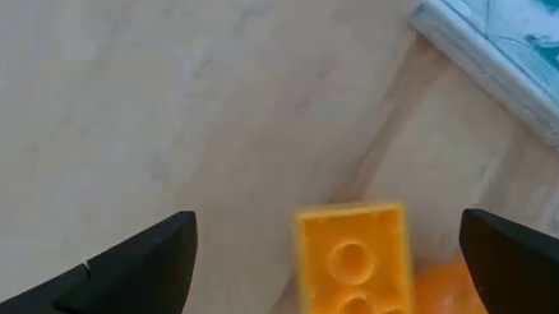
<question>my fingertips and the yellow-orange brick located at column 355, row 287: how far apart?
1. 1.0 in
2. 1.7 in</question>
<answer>1. 1.0 in</answer>
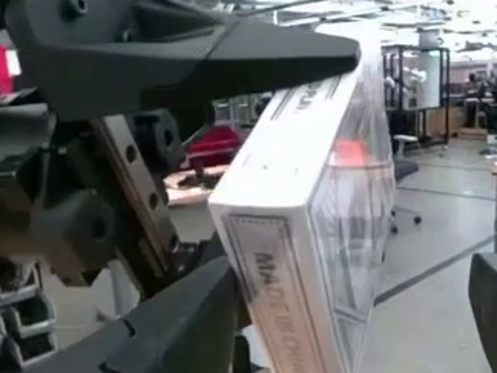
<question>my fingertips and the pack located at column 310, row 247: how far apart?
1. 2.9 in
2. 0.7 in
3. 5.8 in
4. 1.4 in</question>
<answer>2. 0.7 in</answer>
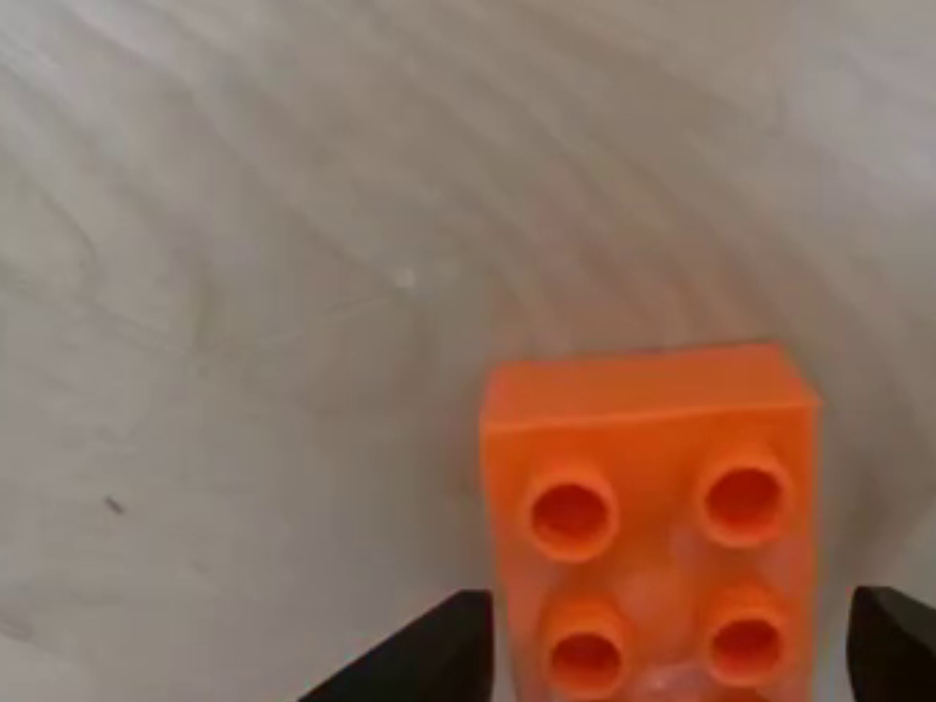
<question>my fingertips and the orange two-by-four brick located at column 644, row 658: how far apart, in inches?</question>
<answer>0.5 in</answer>
